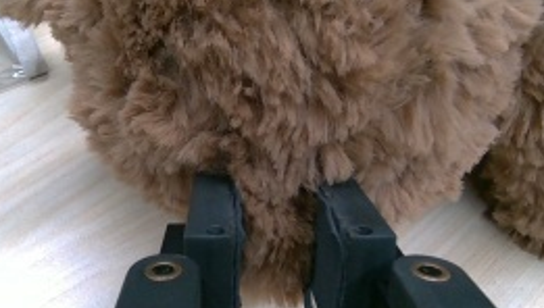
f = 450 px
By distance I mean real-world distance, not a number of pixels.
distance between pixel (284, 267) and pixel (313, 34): 1.9 in
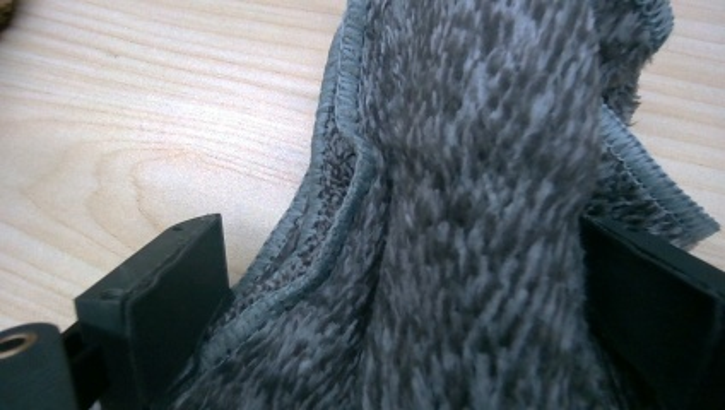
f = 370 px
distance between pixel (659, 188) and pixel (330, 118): 2.7 in
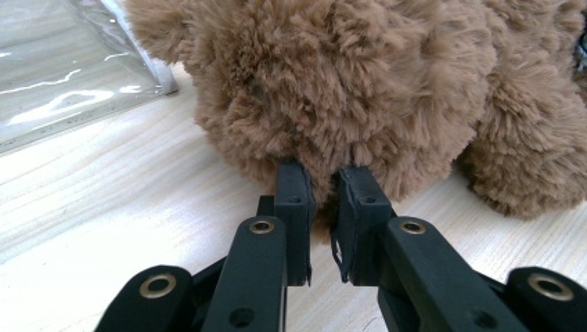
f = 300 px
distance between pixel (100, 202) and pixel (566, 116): 9.6 in
